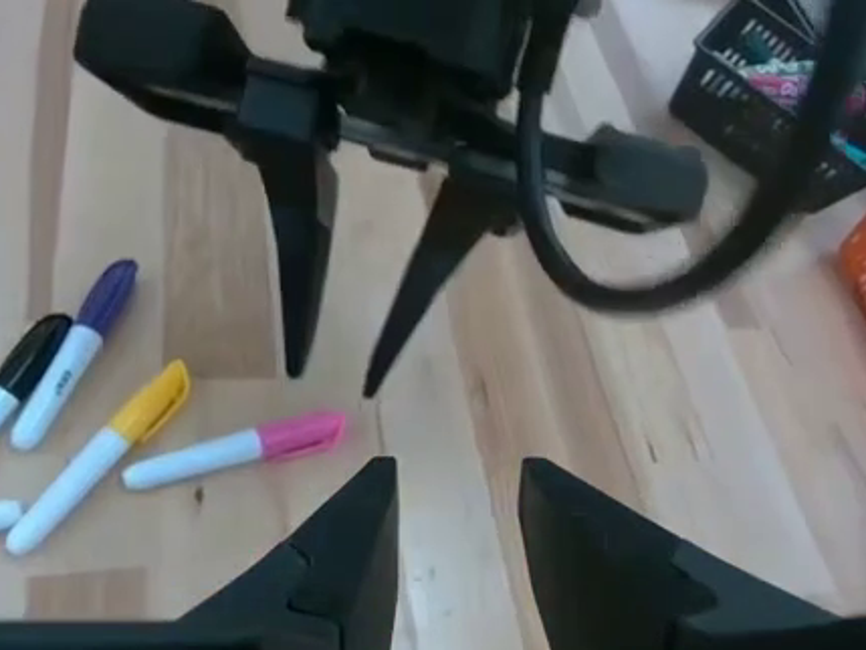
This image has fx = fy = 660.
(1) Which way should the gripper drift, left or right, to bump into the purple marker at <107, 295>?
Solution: left
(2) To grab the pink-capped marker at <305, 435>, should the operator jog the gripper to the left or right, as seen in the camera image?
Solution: left
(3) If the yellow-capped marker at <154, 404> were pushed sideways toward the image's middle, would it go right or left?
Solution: right
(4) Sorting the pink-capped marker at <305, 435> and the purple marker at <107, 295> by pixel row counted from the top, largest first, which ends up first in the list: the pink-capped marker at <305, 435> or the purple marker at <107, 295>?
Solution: the pink-capped marker
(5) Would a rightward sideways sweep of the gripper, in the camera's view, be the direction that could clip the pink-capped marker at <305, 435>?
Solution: no
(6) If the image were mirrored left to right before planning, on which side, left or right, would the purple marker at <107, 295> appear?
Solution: right
